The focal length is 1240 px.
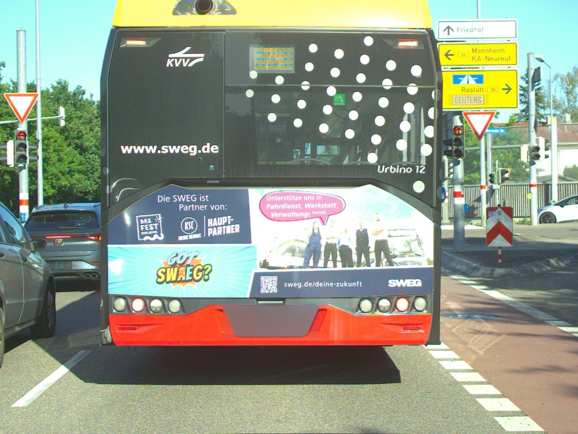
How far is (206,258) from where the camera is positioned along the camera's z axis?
29.6 ft

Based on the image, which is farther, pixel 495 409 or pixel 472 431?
pixel 495 409

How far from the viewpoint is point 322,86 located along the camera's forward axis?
9.04 metres

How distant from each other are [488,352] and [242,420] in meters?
4.21

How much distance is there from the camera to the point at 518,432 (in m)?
8.06

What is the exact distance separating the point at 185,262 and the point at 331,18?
2061 millimetres

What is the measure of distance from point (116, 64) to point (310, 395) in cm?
287

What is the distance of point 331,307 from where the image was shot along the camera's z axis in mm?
9084

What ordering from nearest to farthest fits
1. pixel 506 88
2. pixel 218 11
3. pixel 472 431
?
pixel 472 431
pixel 218 11
pixel 506 88

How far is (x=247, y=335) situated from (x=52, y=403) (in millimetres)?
1564

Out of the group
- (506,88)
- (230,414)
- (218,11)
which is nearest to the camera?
(230,414)

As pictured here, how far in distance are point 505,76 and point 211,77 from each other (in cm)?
2245

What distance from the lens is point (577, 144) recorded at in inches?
2566

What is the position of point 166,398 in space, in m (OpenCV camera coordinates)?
(-0.93, 1.37, 9.42)

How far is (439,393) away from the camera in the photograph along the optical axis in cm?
961

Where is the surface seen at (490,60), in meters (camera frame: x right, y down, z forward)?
(4.98, -3.83, 30.57)

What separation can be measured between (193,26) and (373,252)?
2108 mm

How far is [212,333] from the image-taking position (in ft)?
29.8

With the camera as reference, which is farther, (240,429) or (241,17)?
(241,17)

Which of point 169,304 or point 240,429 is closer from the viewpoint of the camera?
point 240,429

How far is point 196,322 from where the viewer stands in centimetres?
908

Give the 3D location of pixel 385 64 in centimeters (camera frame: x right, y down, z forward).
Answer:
(71, -111, 908)

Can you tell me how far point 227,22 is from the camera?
9056 mm
